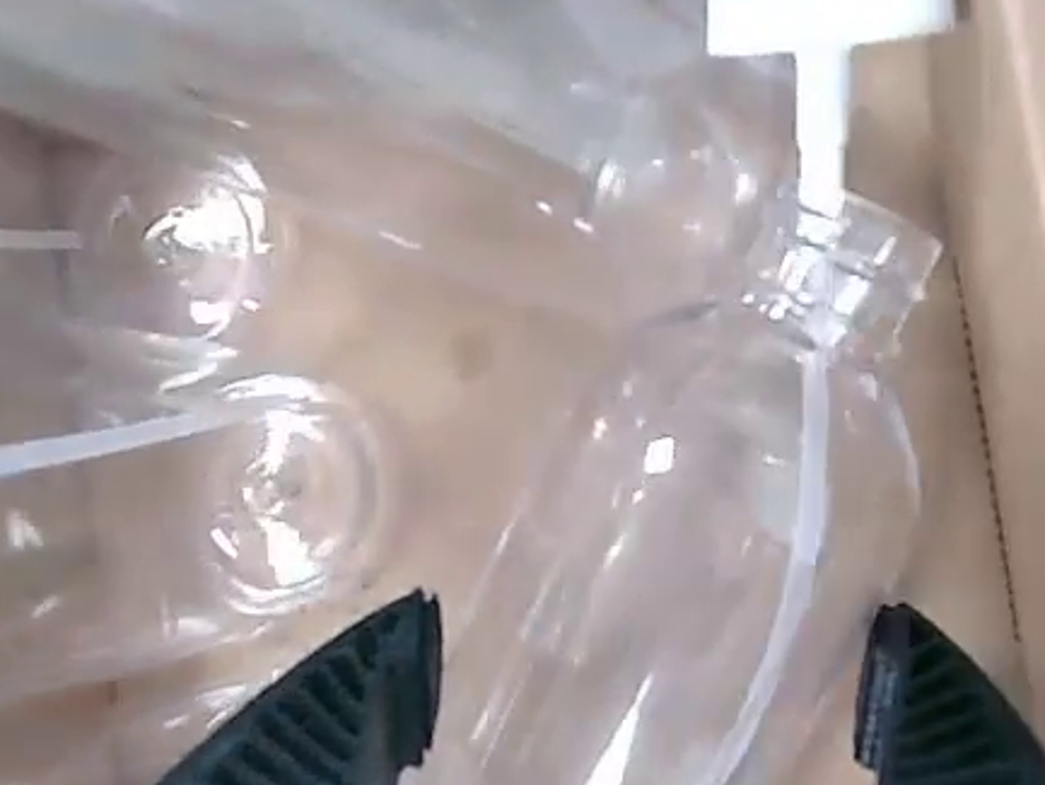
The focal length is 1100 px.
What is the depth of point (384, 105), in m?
0.16
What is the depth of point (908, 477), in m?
0.14
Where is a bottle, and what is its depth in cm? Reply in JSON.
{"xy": [701, 554], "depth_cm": 14.9}
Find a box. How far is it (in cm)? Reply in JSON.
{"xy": [1029, 573], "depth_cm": 12.5}
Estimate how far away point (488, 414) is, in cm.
16.0
